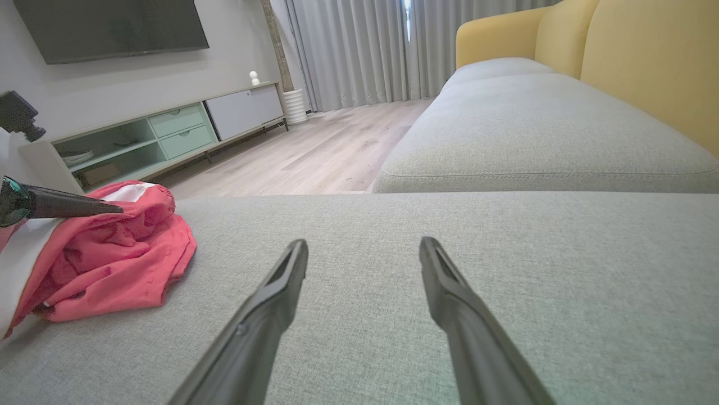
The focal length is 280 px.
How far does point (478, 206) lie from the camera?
0.288 metres

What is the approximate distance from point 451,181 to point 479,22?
2.388 metres

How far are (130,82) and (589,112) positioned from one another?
2.614 metres

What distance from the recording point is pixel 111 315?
0.757 feet

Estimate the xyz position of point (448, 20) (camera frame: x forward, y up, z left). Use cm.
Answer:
(281.3, 212.0, -91.4)

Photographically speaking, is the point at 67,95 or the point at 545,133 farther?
the point at 67,95

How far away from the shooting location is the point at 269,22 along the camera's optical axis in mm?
2792

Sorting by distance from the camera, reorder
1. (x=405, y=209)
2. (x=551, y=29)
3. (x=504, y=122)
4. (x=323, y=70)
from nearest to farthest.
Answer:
(x=405, y=209) < (x=504, y=122) < (x=551, y=29) < (x=323, y=70)

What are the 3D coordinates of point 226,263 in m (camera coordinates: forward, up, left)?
(0.266, -0.037, 0.129)

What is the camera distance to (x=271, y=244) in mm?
282

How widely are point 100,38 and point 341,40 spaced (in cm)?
239.8

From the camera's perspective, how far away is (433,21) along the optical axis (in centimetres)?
286.3

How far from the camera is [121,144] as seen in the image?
1814mm

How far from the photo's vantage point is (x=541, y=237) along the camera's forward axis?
0.222 metres

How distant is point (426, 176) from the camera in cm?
50.0

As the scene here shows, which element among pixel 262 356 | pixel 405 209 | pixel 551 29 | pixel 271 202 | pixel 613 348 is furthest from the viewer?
pixel 551 29

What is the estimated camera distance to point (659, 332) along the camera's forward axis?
137 mm

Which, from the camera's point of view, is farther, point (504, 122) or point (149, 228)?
point (504, 122)

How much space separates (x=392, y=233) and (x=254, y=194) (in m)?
1.416

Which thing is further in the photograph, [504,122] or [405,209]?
[504,122]

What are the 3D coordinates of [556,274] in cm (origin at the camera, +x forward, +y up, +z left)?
(18.3, -3.3, -13.2)

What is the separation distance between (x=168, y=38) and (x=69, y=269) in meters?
2.567

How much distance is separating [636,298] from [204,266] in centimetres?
33.6
